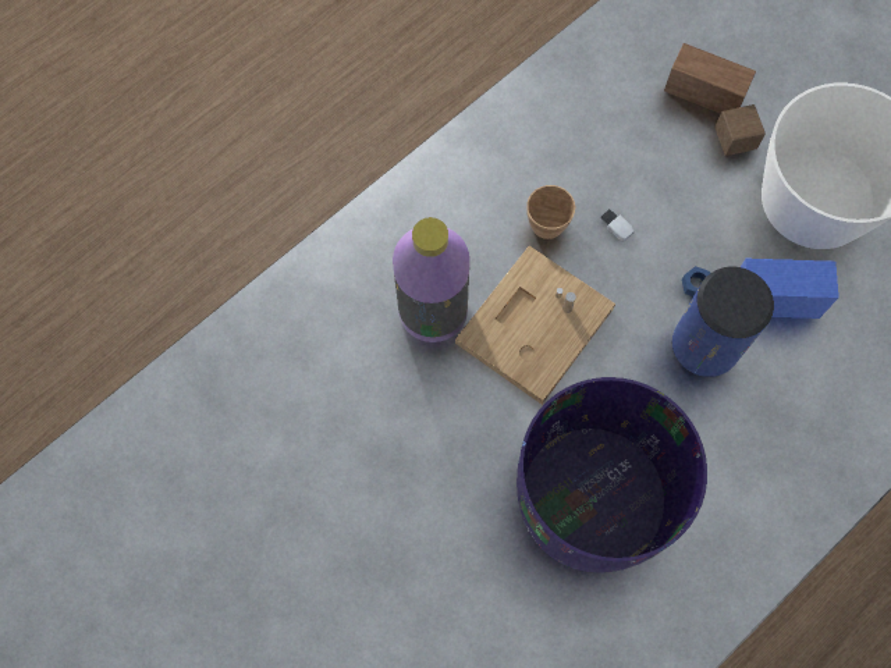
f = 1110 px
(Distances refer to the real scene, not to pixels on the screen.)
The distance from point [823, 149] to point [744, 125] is 0.091 m.
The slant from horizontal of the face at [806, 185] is 0°.
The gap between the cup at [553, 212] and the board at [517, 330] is 0.015 m.
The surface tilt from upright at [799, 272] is 90°.
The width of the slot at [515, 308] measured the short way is 0.020 m.
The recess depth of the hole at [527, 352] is 0.003 m.
